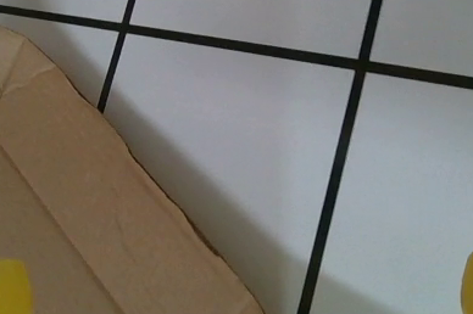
Prompt: how far left or right do the fingers have to go to be in line with the cardboard @ (0, 208)
(A) 0.104 metres left (B) 0.104 metres right
Response: (A)

Prompt: how much further does the gripper need to advance to be level with the cardboard @ (0, 208)
(A) 0.141 metres (B) 0.048 metres (C) 0.099 metres (D) 0.069 metres
Response: (C)

